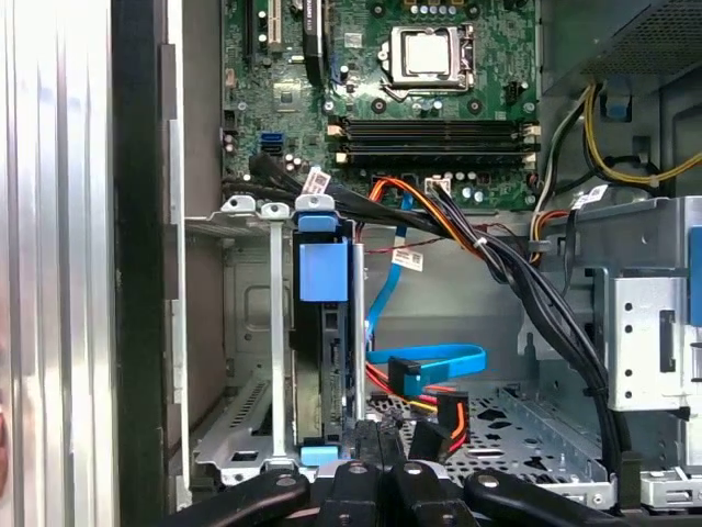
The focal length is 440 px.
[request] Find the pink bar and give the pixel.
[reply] Pink bar not visible
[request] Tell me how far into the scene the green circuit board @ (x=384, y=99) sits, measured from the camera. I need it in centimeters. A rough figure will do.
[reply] 33
